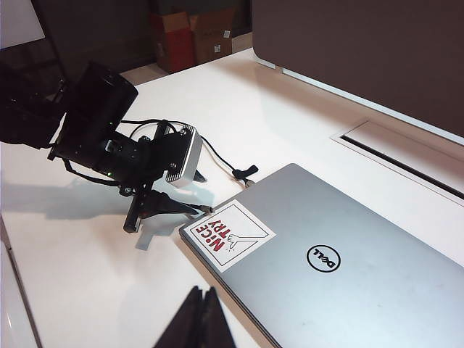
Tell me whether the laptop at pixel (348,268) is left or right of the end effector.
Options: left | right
right
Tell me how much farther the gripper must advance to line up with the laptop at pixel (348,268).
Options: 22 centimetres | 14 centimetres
22 centimetres
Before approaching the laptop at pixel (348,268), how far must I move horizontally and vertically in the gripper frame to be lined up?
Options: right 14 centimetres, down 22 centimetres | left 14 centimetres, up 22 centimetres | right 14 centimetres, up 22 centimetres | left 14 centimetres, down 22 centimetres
right 14 centimetres, down 22 centimetres
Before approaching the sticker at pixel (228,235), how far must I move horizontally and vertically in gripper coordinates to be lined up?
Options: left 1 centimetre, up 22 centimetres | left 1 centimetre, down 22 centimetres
left 1 centimetre, down 22 centimetres
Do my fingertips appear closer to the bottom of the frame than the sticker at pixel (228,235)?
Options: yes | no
yes
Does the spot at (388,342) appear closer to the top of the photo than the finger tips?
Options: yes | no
no
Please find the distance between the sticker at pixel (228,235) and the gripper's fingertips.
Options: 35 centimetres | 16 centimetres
35 centimetres
